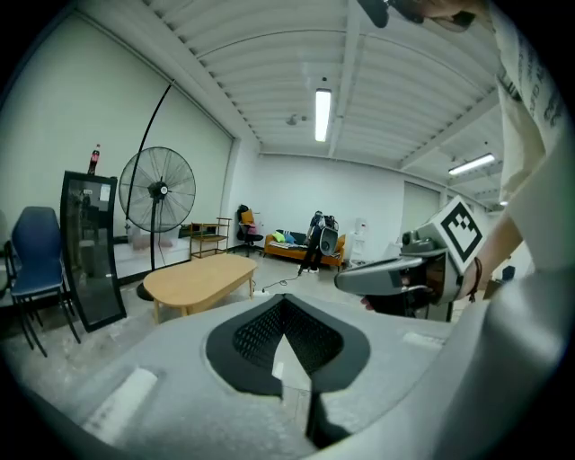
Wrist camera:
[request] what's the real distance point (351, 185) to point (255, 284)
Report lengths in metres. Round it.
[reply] 3.2 metres
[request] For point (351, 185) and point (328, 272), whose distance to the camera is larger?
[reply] Point (351, 185)
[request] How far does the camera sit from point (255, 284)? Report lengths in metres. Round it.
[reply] 1.8 metres
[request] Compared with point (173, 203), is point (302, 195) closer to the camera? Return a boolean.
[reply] False
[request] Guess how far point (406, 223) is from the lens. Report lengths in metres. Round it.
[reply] 3.0 metres
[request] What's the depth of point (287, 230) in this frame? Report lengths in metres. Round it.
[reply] 3.4 metres
